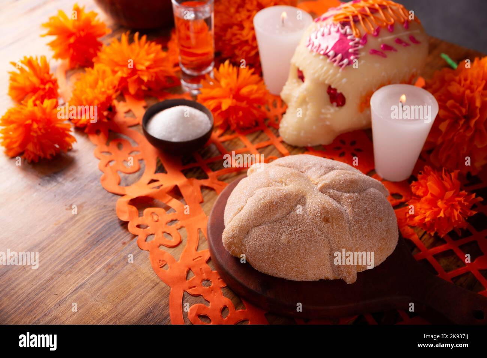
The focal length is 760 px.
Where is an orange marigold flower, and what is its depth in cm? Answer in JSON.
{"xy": [139, 64], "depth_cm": 76.0}
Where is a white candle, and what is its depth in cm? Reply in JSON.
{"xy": [400, 128], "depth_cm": 65.5}
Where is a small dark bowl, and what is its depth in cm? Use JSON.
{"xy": [176, 144], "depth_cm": 68.5}
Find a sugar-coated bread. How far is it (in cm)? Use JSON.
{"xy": [308, 218], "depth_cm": 58.6}
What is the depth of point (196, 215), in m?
0.657
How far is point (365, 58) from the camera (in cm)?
67.4
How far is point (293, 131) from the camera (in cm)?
71.6
